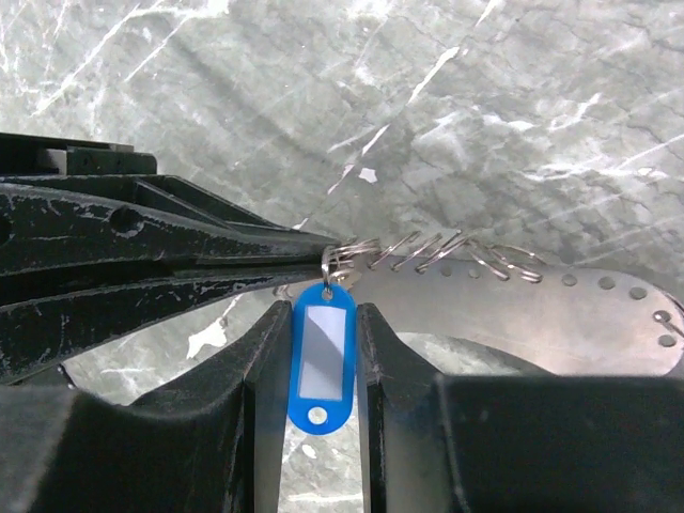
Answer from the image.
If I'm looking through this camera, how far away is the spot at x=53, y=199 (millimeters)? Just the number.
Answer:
115
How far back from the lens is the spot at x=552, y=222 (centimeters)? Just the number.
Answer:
17
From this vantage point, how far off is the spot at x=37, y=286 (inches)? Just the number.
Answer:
5
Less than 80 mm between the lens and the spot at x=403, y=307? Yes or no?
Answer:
no
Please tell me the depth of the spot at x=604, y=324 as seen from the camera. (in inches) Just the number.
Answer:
7
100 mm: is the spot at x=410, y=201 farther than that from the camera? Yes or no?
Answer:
yes
